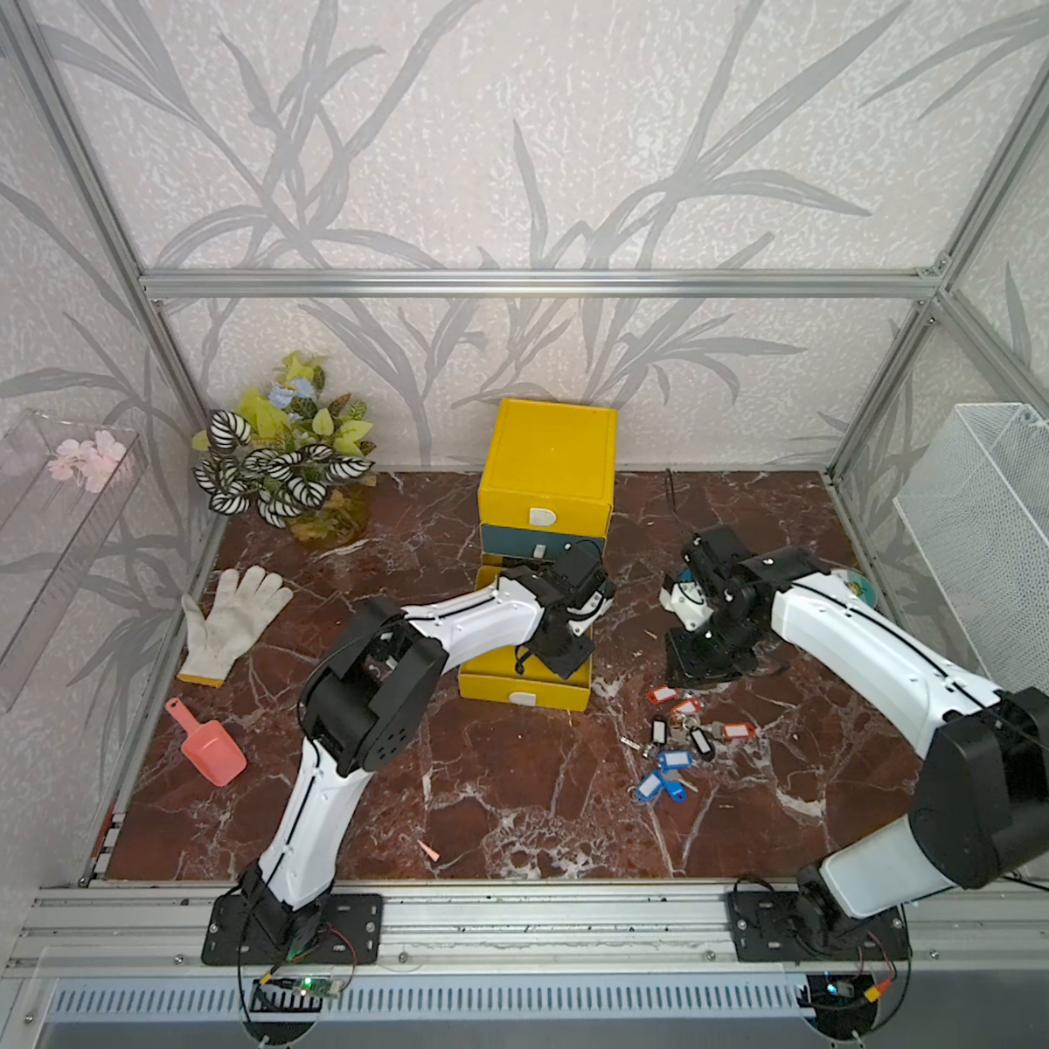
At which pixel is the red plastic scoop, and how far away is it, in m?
(208, 745), 0.889 m
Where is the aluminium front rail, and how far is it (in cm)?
(956, 929), 76.4 cm
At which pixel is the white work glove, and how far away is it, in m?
(246, 603), 1.038 m
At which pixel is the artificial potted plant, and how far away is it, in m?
(295, 455), 0.880 m
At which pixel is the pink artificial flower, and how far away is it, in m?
(93, 461), 0.783 m
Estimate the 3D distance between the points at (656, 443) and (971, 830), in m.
0.88
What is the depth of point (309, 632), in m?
1.01
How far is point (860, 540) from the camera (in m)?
1.17
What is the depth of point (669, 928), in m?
0.76
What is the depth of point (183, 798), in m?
0.85
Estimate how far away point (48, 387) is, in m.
0.81
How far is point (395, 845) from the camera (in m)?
0.81
